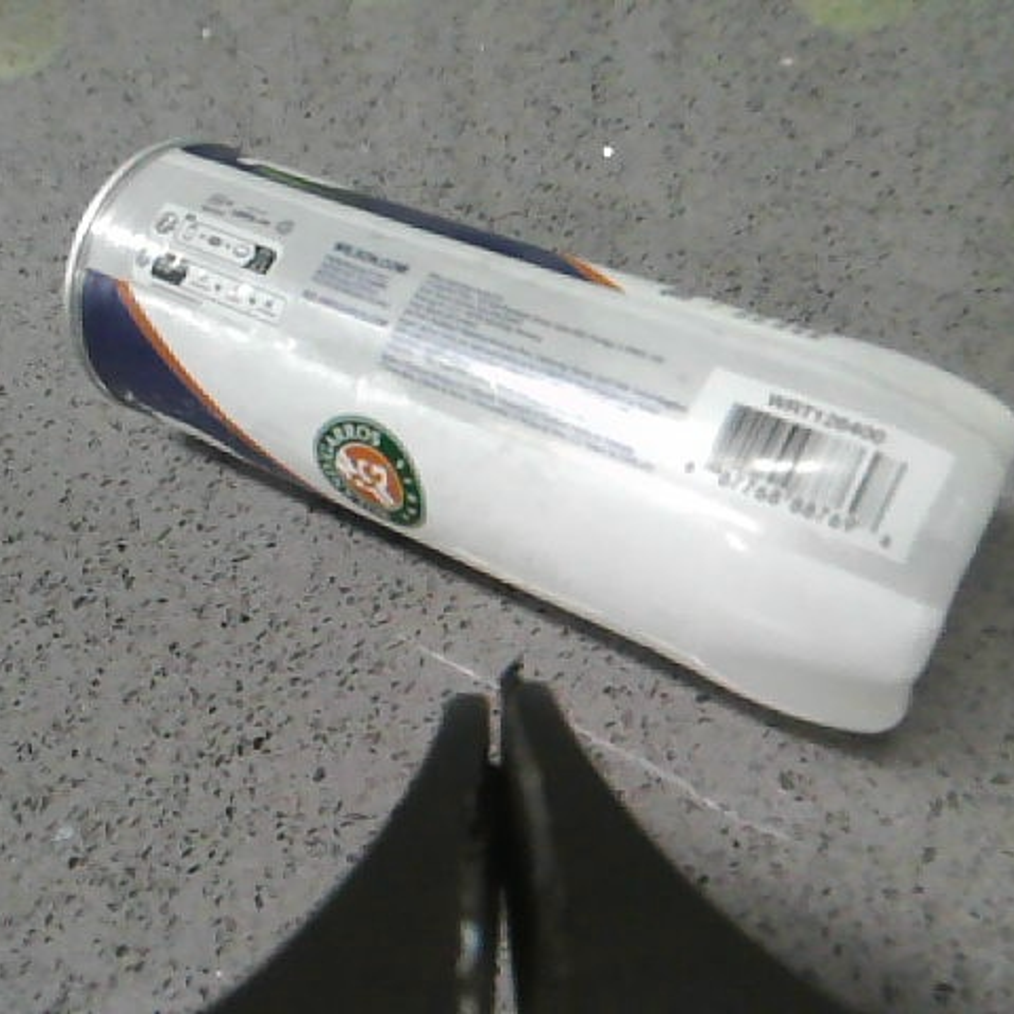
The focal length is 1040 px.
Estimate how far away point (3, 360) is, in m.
0.33
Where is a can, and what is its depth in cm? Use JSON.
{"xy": [755, 495], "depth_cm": 18.7}
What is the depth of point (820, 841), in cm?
21.3
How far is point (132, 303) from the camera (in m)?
0.24
